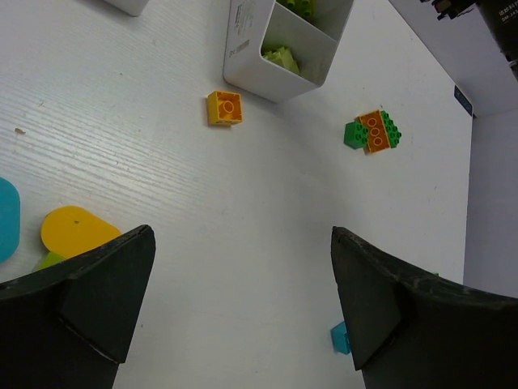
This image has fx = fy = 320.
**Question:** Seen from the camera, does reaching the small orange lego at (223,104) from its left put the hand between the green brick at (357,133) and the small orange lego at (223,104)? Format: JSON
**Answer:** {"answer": "no"}

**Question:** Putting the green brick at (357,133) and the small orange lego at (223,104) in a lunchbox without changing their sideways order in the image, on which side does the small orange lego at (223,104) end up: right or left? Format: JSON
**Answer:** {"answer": "left"}

